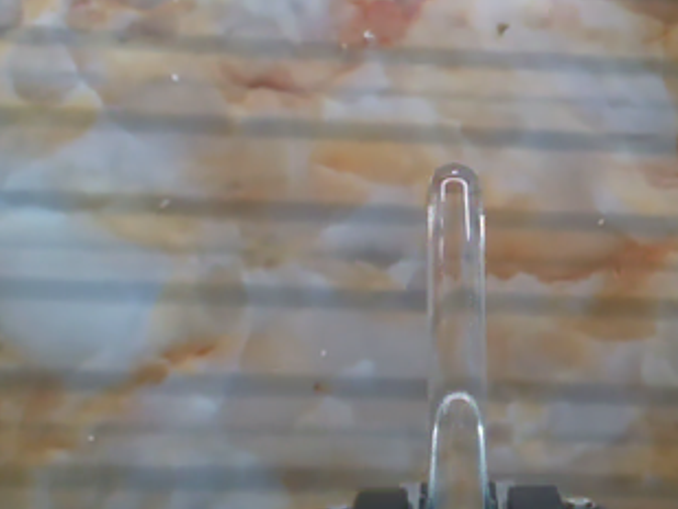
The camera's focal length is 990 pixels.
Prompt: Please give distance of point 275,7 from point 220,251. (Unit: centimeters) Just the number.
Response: 12.2

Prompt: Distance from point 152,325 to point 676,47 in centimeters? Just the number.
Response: 28.1

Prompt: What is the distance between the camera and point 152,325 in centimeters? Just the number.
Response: 45.8

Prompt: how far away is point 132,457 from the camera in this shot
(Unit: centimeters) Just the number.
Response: 44.7

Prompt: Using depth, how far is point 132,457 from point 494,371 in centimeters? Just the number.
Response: 16.1

